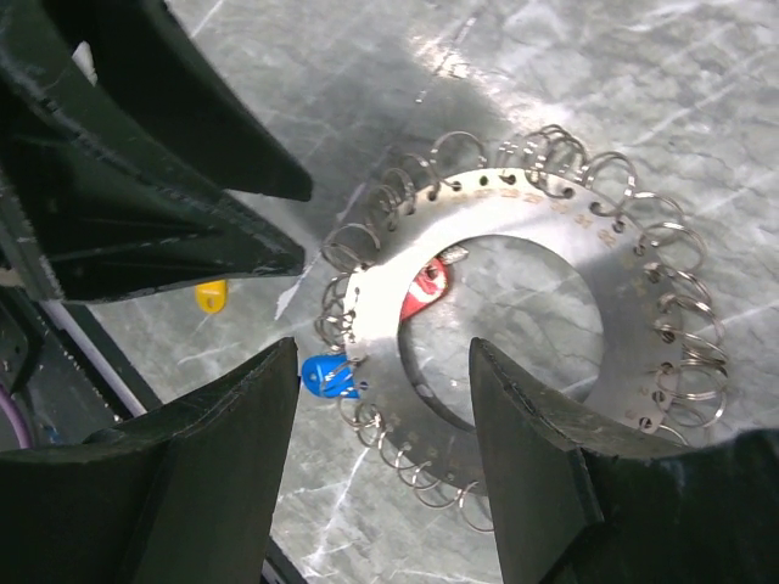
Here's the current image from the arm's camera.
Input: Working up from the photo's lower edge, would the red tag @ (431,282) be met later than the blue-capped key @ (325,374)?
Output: yes
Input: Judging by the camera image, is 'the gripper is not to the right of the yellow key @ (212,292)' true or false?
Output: false
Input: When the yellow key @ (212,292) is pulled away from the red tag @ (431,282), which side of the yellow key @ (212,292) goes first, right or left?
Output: left
